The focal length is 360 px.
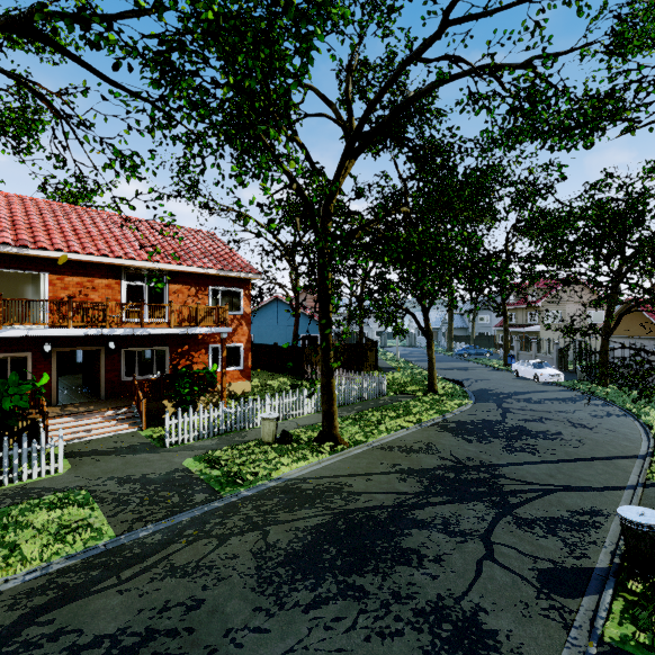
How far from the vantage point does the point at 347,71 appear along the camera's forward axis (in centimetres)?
1134

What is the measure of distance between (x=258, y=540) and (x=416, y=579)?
3.01 metres

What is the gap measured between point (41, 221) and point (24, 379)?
22.5 ft

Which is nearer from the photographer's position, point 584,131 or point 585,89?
point 584,131

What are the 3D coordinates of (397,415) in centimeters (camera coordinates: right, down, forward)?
(316, 394, 1601)

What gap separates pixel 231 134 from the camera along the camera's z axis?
23.0ft

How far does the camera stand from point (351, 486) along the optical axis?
9276mm

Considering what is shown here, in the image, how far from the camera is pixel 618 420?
50.6 ft

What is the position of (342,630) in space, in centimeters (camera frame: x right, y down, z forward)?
(21, 413, 494)

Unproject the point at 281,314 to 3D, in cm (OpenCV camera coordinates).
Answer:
(-475, -136, 3805)

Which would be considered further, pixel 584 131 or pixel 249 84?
pixel 584 131

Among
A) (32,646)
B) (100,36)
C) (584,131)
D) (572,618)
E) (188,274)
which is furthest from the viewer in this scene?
(188,274)

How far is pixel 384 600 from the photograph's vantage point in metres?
5.46

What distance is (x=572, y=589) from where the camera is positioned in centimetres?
566

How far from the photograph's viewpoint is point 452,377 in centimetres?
2799

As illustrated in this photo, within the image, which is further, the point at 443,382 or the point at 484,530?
the point at 443,382

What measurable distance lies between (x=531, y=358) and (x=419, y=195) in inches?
1164

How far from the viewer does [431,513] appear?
311 inches

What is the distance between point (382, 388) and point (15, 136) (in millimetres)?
17742

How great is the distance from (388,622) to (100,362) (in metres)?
14.9

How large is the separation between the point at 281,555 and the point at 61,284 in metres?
13.7

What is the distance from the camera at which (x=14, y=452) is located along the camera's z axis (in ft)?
30.7

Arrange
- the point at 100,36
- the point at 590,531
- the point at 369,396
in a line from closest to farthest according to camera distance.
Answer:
the point at 100,36 → the point at 590,531 → the point at 369,396
